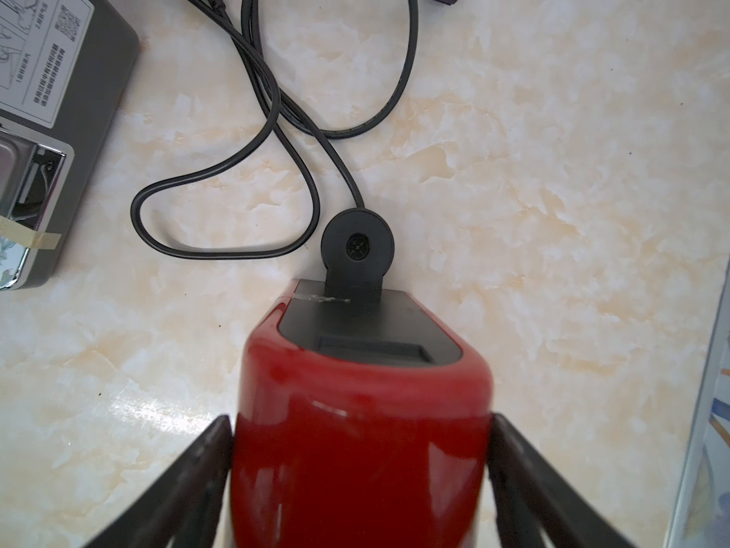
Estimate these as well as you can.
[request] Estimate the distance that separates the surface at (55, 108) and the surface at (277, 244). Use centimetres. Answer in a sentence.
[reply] The Euclidean distance from the surface at (55, 108) to the surface at (277, 244) measures 16 cm.
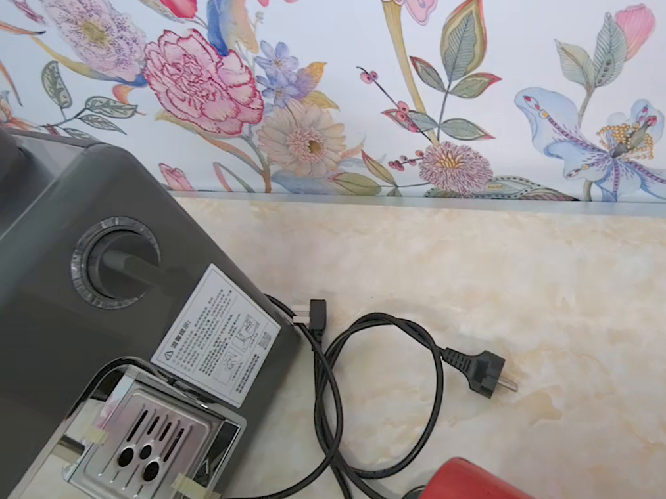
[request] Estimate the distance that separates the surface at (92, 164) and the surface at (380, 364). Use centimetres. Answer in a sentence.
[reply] The Euclidean distance from the surface at (92, 164) to the surface at (380, 364) measures 29 cm.
